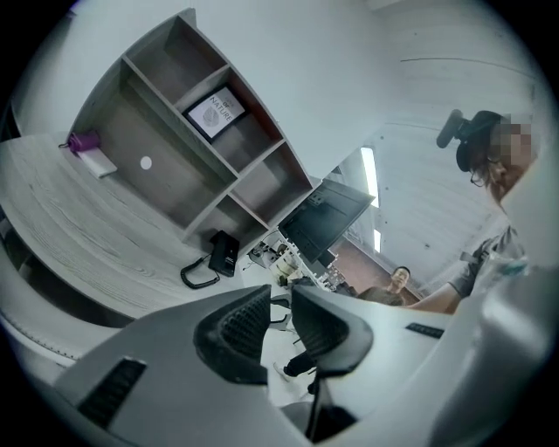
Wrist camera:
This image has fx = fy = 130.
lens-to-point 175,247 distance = 396 millimetres.
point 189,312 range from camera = 57 millimetres.
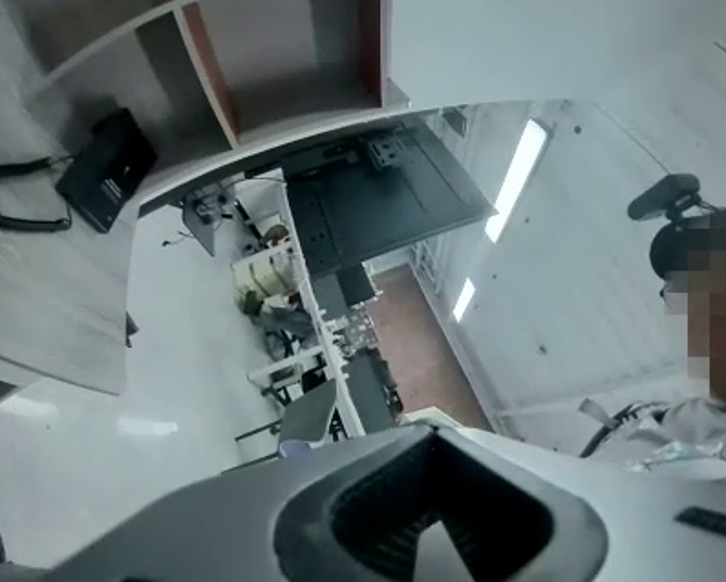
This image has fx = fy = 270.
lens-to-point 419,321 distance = 4972 millimetres.
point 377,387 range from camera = 2144 millimetres.
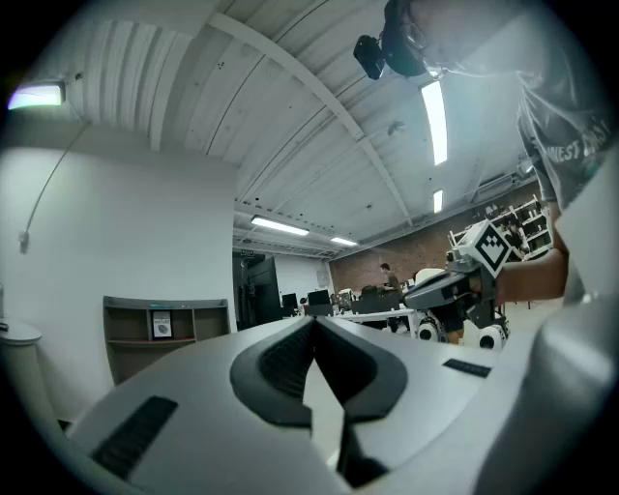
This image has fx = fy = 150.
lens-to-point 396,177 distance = 2289 millimetres.
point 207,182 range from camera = 1271 millimetres.
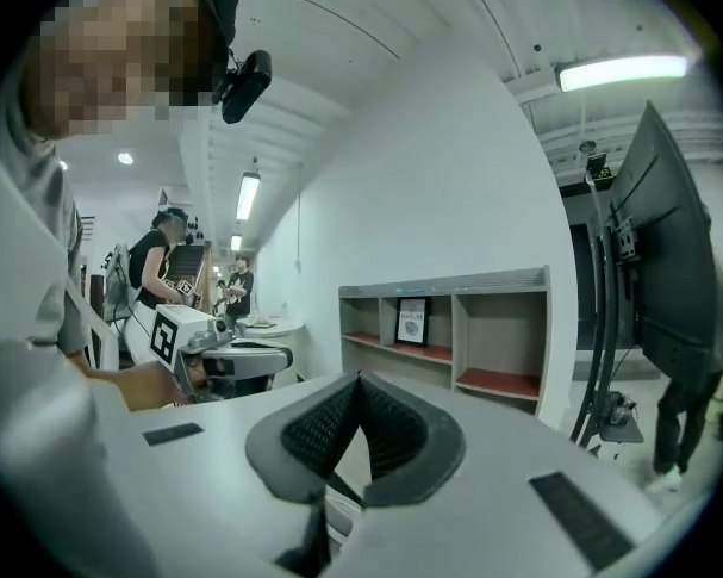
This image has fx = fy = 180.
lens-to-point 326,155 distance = 1376 millimetres.
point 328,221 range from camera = 1328 millimetres.
